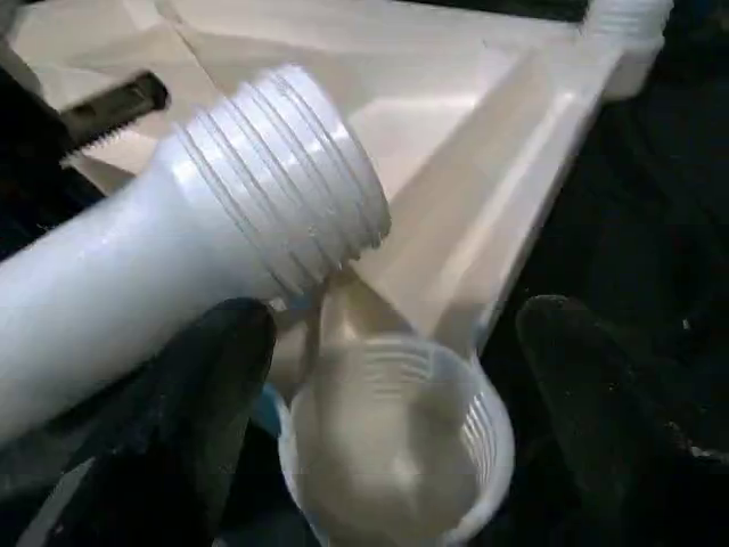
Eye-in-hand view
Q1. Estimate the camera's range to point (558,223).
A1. 22.6 cm.

